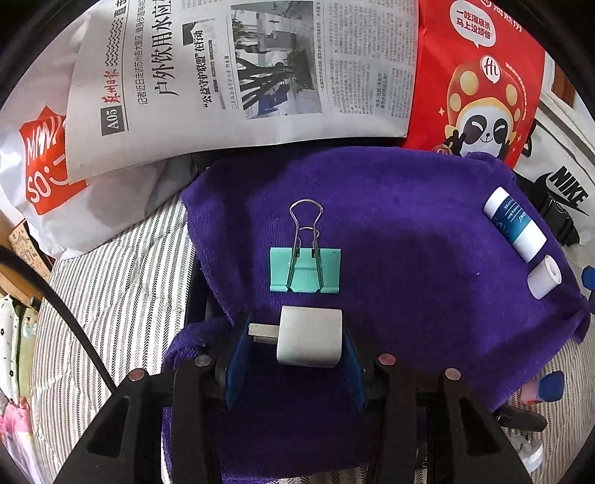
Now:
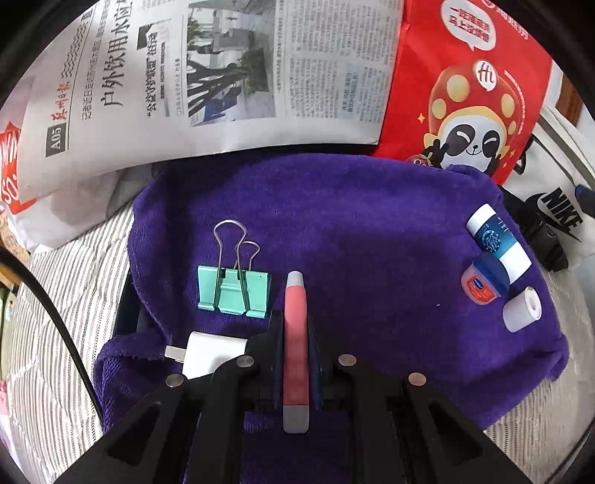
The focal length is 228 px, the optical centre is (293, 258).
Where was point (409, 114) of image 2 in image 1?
[431, 108]
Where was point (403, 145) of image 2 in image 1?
[428, 137]
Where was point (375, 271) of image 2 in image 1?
[422, 247]
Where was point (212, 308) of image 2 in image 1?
[285, 288]
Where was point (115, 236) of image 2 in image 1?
[157, 234]
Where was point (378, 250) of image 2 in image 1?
[421, 229]
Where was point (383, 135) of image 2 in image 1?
[411, 128]
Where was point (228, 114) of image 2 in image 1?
[280, 108]
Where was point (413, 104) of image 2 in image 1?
[434, 100]
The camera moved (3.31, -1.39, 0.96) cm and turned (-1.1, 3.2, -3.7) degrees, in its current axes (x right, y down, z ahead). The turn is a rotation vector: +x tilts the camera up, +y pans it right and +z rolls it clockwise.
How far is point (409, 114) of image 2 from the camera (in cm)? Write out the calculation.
Match in image 1: (431, 108)
Lens distortion: too large to triangulate
Depth ≈ 14.9 cm
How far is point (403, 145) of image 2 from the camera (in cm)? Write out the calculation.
Match in image 1: (428, 137)
Lens distortion: too large to triangulate
Depth ≈ 17.4 cm
